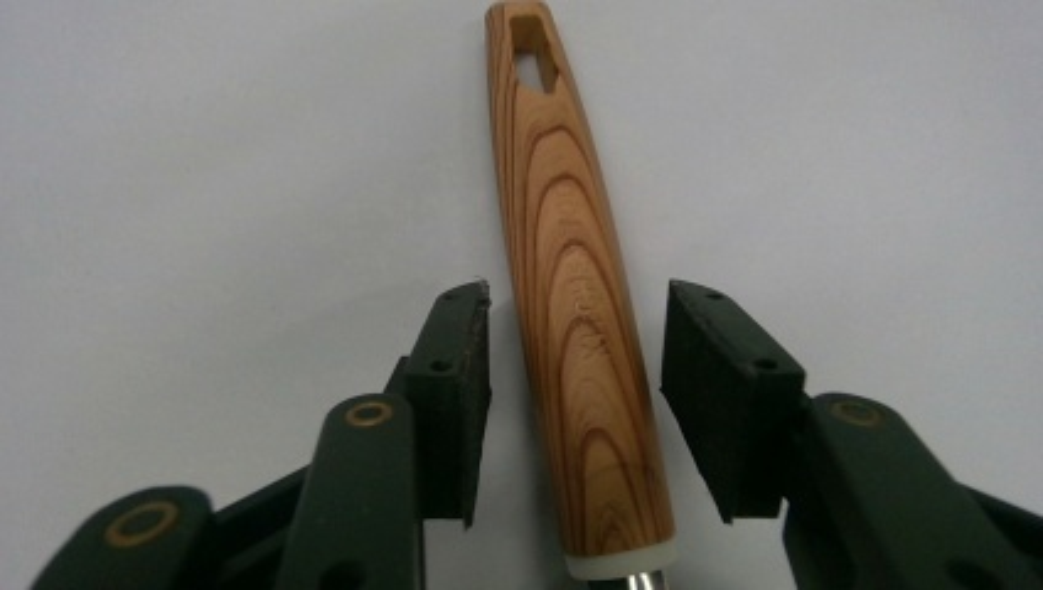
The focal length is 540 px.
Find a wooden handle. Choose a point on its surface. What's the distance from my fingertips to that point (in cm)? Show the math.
Where the fingertips would meet: at (567, 330), depth ~ 11.4 cm
Wooden handle: at (571, 308), depth ~ 10.2 cm
Forward = object depth - fingertip depth = 10.2 - 11.4 = -1.2 cm
Right of the fingertips ~ 0.0 cm
Down from the fingertips ~ -0.5 cm
Distance = sqrt(forward**2 + right**2 + down**2) = sqrt((-1.2)**2 + 0.0**2 + (-0.5)**2) = 1.3 cm
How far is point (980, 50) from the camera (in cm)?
13.7
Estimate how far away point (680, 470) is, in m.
0.108
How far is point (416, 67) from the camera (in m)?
0.132
